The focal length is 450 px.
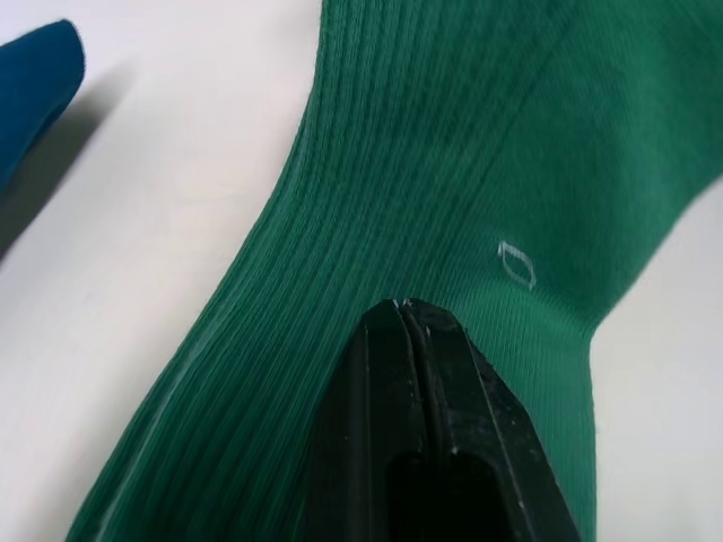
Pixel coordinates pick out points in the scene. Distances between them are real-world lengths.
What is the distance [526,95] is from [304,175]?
0.178 ft

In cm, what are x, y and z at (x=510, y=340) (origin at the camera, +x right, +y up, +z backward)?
(3.5, -1.8, -10.4)

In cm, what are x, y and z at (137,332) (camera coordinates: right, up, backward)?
(-4.9, -1.5, -9.9)

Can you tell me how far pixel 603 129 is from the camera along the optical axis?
0.10 metres

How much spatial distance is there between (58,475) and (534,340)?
0.335 feet

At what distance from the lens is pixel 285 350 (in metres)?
0.09

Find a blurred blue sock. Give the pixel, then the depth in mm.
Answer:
[34, 102], 115 mm

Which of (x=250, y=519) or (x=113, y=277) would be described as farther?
(x=113, y=277)

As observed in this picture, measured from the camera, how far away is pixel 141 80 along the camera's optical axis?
0.506ft

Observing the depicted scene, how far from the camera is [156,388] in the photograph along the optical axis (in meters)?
0.09

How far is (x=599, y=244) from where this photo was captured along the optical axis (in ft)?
0.36

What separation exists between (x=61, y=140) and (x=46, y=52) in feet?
0.09

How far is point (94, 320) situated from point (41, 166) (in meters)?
0.06

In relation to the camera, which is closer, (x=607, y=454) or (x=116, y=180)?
(x=607, y=454)

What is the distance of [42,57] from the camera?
116mm

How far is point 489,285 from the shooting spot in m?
0.11

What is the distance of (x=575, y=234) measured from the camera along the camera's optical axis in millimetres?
110

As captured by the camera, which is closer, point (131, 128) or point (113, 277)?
point (113, 277)
